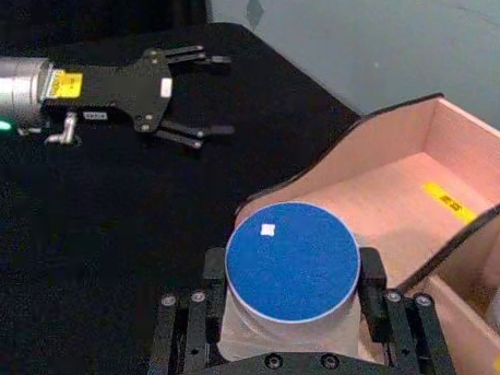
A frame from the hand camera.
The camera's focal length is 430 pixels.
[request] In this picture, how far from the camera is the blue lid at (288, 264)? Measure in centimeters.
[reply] It's 14.7 cm away.
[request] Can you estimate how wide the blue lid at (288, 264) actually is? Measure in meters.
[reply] Somewhere near 0.046 m.
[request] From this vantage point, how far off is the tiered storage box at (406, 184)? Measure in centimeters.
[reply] That's 34.2 cm.
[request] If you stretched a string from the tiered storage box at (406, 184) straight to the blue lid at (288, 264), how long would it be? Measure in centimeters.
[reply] Just about 22.0 cm.
